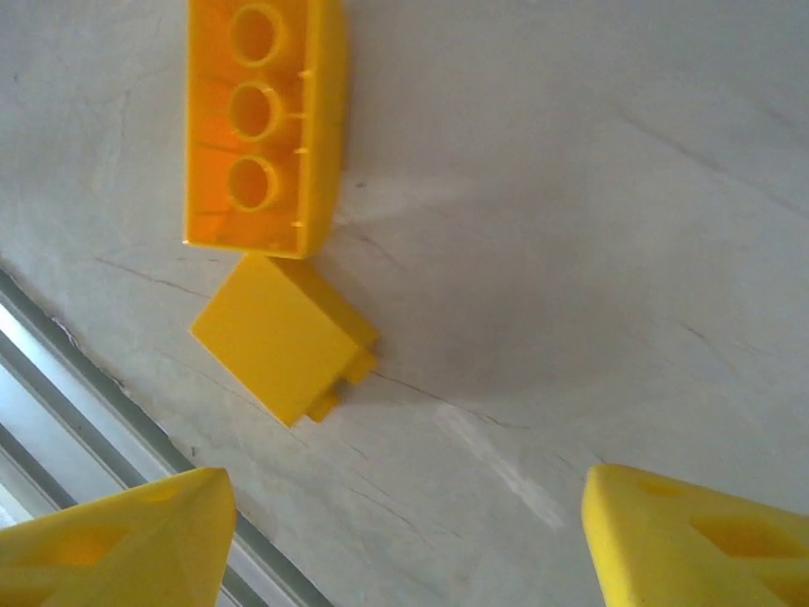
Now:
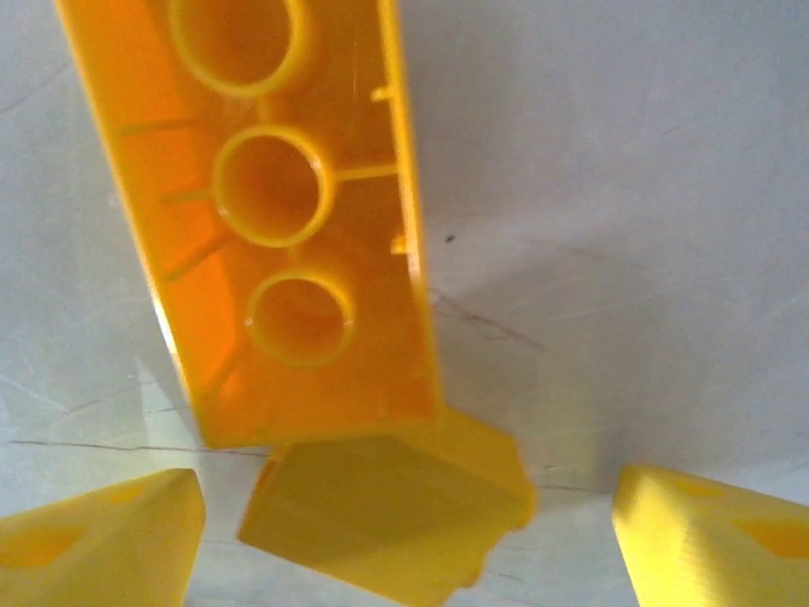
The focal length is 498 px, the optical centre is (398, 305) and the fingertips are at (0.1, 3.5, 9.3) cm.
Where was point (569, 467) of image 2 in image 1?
[412, 368]
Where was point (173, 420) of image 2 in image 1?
[181, 266]
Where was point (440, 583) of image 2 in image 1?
[296, 402]
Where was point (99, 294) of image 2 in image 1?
[169, 177]
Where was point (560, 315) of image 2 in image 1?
[418, 249]
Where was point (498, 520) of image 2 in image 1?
[335, 358]
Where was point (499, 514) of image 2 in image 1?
[336, 353]
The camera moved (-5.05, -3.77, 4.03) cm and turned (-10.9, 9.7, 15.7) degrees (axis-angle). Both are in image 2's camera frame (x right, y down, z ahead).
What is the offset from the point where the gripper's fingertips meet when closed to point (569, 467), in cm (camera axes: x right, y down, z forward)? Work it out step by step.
In image 1: (412, 368)
Lens distortion: small
Without the rotation = (412, 368) rotated by (10.9, -9.7, -15.7) degrees = (332, 279)
Shift in x = 332 - 569 = -237 px
Pixels from centre = 332 - 398 = -66 px
Depth = (focal length * move right - pixels from centre * move ahead) / shift = (498 * (-5.05) - (-66) * 4.03) / (-237) = (-2514.9 - (-265.98)) / (-237) = -2248.92 / (-237) = 9.5 cm
Right of the camera = (x - centre x) * depth / focal length = (569 - 398) * 9.5 / 498 = 3.3 cm
Down from the camera = (y - centre y) * depth / focal length = (467 - 305) * 9.5 / 498 = 3.1 cm
Offset = (right, down, depth) - fingertips = (3.3, 3.1, 9.5) - (0.1, 3.5, 9.3) = (3.2, -0.4, 0.2) cm
Between the fingers? maybe
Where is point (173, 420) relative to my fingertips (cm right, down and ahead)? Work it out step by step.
In image 1: (181, 266)
Lens distortion: small
Without the rotation = (181, 266) rotated by (10.9, -9.7, -15.7) degrees = (49, 242)
Shift in y = 242 - 420 = -178 px
Pixels from centre = 242 - 305 = -63 px
Depth = (focal length * move down - pixels from centre * move ahead) / shift = (498 * (-3.77) - (-63) * 4.03) / (-178) = (-1877.46 - (-253.89)) / (-178) = -1623.57 / (-178) = 9.1 cm
Right of the camera = (x - centre x) * depth / focal length = (173 - 398) * 9.1 / 498 = -4.1 cm
Down from the camera = (y - centre y) * depth / focal length = (420 - 305) * 9.1 / 498 = 2.1 cm
Offset = (right, down, depth) - fingertips = (-4.1, 2.1, 9.1) - (0.1, 3.5, 9.3) = (-4.2, -1.4, -0.2) cm
Between the fingers? maybe
